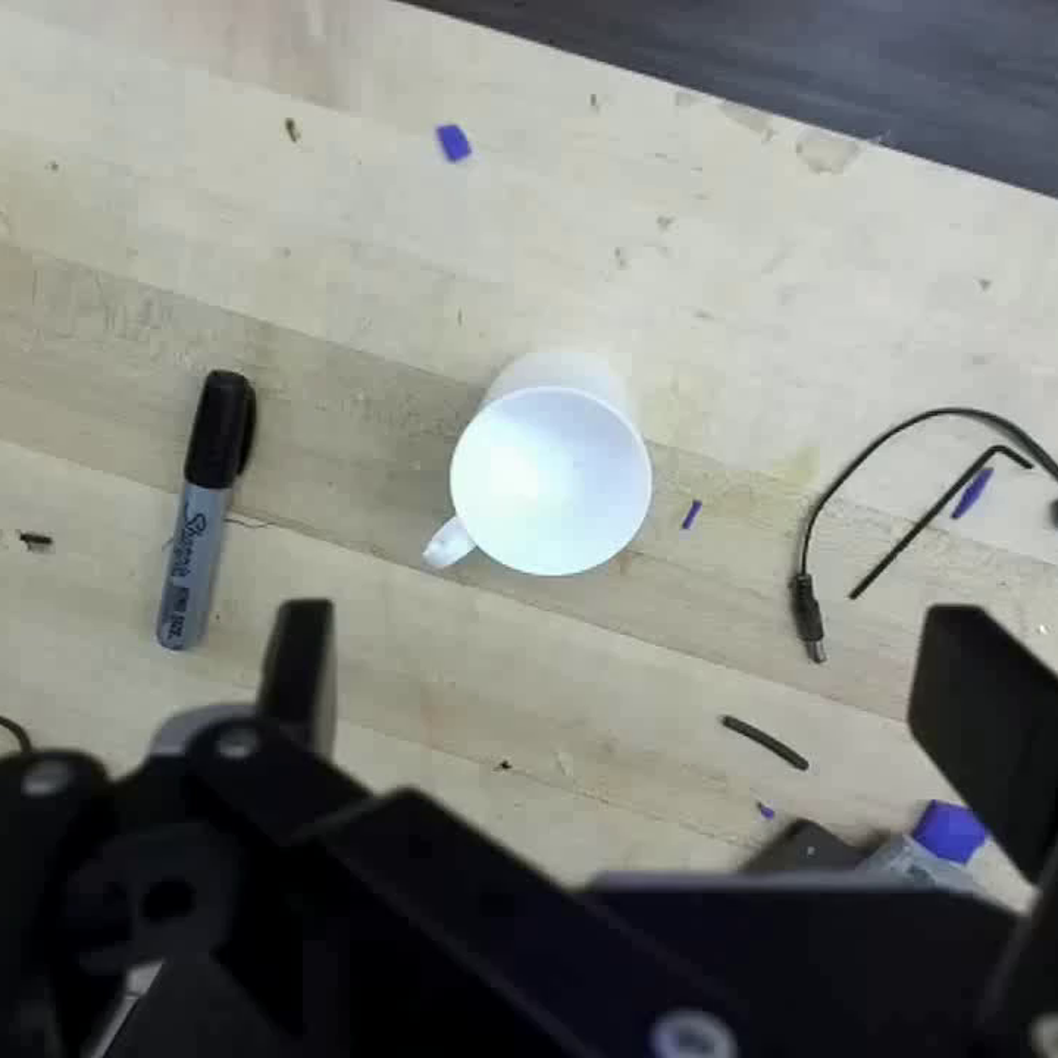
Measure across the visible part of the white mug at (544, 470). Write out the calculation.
Real size ≈ 7.3 cm
Opposite edges: (457, 444), (650, 503)
Size in the image = √((650 - 457)² + (503 - 444)²) = 202 px
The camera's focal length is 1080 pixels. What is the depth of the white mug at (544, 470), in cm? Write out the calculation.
Distance = focal length · real size / size in the image = 1080 · 7.3 / 202 = 39.0 cm
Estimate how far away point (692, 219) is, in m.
0.428
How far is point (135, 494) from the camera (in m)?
0.510
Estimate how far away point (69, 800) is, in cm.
10.4
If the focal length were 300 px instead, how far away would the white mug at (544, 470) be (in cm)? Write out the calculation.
Distance = focal length · real size / size in the image = 300 · 7.3 / 202 = 10.8 cm
